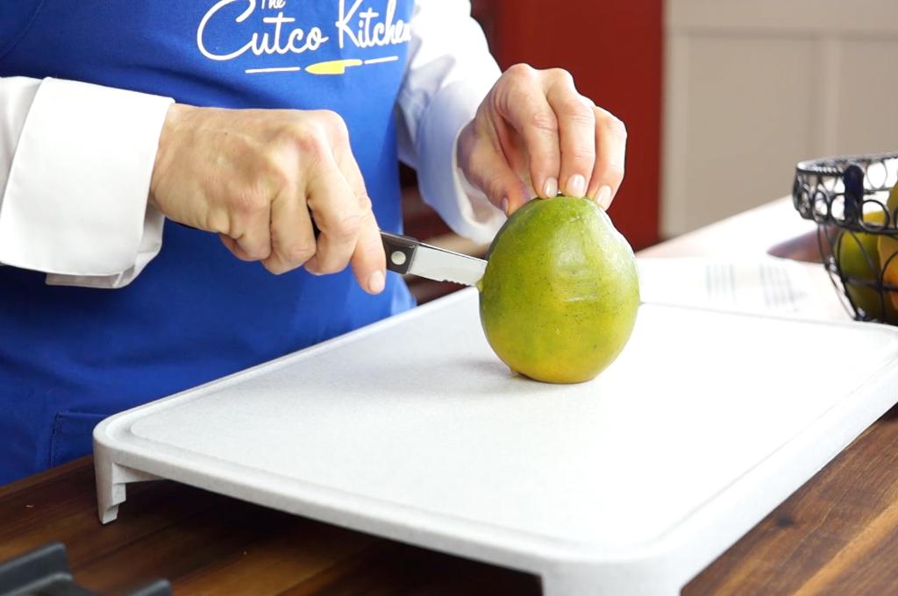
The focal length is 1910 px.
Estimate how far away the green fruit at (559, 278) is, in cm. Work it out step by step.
Edge pixels: (559, 196), (559, 383)
True size ~ 10.2 cm
Size in pixels = 383 - 196 = 187 px
Depth = focal length * true size / size in pixels = 1910 * 10.2 / 187 = 104.2 cm
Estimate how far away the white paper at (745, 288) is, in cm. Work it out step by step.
Edge pixels: (639, 273), (837, 293)
True size ~ 14.2 cm
Size in pixels = sqrt((837 - 639)**2 + (293 - 273)**2) = 199 px
Depth = focal length * true size / size in pixels = 1910 * 14.2 / 199 = 136.3 cm
